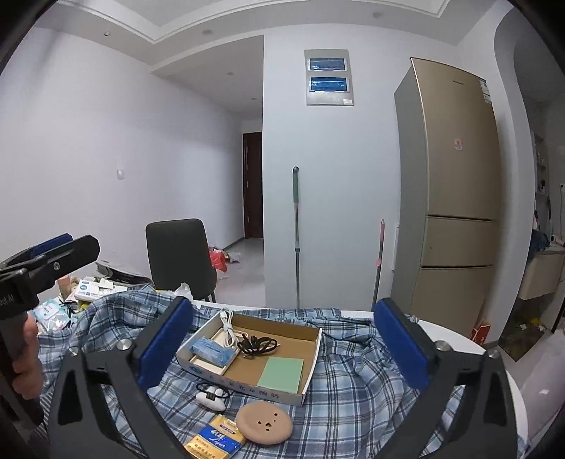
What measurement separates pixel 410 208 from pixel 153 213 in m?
2.26

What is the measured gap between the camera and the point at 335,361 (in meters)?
0.37

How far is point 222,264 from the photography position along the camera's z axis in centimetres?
269.2

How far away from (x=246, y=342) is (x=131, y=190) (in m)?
1.93

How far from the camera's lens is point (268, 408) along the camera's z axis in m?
0.25

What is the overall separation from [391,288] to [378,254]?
28.8cm

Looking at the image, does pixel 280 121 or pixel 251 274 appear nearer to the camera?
pixel 280 121

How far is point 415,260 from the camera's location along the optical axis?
97.6 cm

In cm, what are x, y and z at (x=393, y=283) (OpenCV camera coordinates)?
(79.7, 33.6, 137.0)

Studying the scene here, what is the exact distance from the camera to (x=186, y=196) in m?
2.55

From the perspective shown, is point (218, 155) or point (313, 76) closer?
point (313, 76)

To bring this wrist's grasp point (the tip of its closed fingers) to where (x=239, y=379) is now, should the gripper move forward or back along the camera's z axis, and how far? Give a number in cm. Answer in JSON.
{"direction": "forward", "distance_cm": 19.6}

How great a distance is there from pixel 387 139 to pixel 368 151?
0.555 feet

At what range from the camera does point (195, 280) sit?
4.031 feet

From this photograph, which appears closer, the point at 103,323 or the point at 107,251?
the point at 103,323

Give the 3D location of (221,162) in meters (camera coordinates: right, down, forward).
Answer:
(-0.994, -1.223, 3.367)

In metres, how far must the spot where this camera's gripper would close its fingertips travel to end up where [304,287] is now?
1.49

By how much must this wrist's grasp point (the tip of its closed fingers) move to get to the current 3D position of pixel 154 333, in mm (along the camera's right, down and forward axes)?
(-53, 4, -57)

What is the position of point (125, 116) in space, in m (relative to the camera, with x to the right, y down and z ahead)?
(-1.427, -1.095, 1.374)

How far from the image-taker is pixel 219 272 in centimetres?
261.7

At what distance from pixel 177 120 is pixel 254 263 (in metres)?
2.22

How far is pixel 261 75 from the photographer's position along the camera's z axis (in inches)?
81.59

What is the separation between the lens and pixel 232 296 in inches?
86.21

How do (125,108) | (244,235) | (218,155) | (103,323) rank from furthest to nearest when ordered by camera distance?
1. (244,235)
2. (218,155)
3. (125,108)
4. (103,323)

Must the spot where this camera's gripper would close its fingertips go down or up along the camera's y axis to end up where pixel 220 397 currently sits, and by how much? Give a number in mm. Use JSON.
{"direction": "down", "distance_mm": 212}

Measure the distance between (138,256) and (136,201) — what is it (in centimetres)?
53.6

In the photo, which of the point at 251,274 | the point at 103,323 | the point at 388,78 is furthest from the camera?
the point at 251,274
